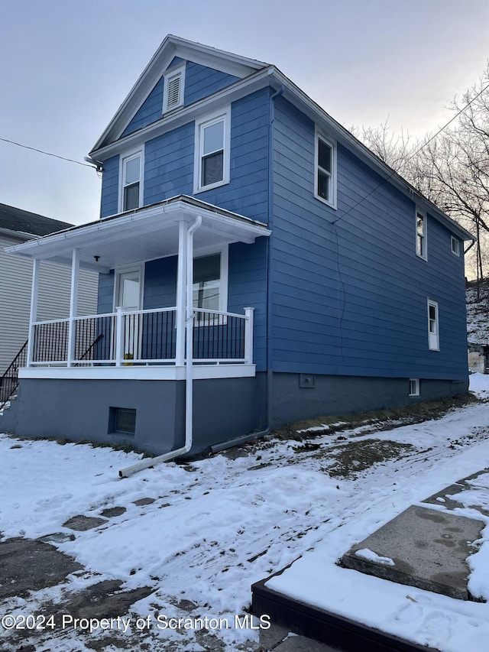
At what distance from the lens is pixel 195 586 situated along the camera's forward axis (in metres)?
3.06

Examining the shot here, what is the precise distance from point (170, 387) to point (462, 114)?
61.3ft

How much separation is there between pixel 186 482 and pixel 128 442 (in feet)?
6.16

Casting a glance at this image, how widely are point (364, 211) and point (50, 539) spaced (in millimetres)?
9359

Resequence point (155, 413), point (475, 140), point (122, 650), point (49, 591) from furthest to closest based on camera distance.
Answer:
point (475, 140)
point (155, 413)
point (49, 591)
point (122, 650)

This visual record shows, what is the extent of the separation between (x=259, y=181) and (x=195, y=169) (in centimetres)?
178

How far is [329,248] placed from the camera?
9.73 metres

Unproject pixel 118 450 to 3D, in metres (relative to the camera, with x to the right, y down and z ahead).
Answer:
(-1.83, 1.81, 7.02)

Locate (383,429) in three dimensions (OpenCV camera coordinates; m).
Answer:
(2.61, 1.95, 9.10)

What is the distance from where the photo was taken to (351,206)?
10.6 meters

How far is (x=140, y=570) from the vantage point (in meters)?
3.35

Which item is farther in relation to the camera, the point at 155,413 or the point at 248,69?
the point at 248,69

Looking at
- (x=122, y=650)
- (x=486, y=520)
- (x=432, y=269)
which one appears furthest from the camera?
(x=432, y=269)

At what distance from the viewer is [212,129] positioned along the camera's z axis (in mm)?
9586

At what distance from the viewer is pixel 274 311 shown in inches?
317

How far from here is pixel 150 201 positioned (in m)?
10.4

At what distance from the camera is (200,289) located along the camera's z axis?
30.0ft

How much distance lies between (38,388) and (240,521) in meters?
6.05

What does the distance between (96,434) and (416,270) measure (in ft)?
31.3

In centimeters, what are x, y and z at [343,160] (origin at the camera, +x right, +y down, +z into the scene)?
(212, -356, 1038)

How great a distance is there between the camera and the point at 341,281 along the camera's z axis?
9.98m

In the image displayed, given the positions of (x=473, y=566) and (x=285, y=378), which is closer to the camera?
(x=473, y=566)

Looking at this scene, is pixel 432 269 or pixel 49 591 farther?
pixel 432 269
